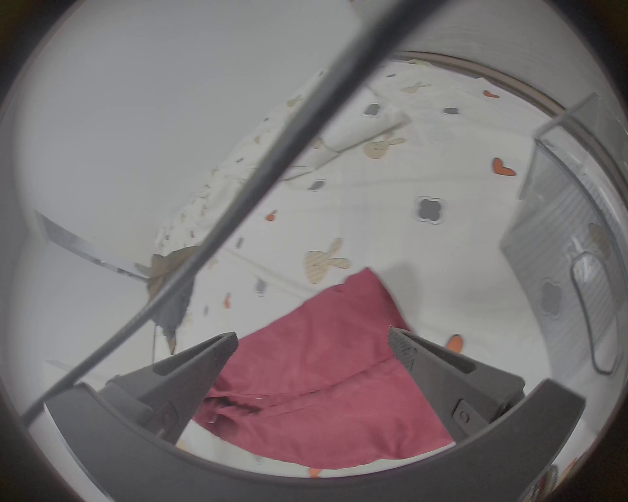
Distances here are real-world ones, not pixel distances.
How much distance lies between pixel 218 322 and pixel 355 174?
491 mm

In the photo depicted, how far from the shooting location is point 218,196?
557 mm

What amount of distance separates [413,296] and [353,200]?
18.6 cm

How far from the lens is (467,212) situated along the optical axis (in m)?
0.174

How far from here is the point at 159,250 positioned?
1.105 meters

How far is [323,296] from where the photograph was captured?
0.761 feet

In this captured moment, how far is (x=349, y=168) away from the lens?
32.4 centimetres

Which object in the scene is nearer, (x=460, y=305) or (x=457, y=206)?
(x=460, y=305)

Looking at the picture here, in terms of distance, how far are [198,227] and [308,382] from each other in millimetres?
868

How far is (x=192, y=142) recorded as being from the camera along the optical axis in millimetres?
726

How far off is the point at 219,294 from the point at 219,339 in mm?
436

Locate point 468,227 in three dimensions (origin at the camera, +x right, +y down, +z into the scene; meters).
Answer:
(0.198, -0.031, 0.168)

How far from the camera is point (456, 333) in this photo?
0.140 meters

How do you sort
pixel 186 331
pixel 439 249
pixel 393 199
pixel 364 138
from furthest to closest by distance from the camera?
1. pixel 186 331
2. pixel 364 138
3. pixel 393 199
4. pixel 439 249

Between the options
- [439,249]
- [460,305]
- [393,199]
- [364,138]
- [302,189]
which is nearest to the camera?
[460,305]

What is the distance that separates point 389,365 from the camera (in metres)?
0.152

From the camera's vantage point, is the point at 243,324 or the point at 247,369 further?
the point at 243,324

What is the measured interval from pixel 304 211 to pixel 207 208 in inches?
19.53

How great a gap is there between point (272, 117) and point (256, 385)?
910mm

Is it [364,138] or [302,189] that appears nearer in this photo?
[364,138]

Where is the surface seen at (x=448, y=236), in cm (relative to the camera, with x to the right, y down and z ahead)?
(17.2, -1.9, 18.2)

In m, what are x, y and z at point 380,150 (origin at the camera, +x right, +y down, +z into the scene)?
(0.133, -0.201, 0.294)

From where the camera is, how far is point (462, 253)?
0.541 ft
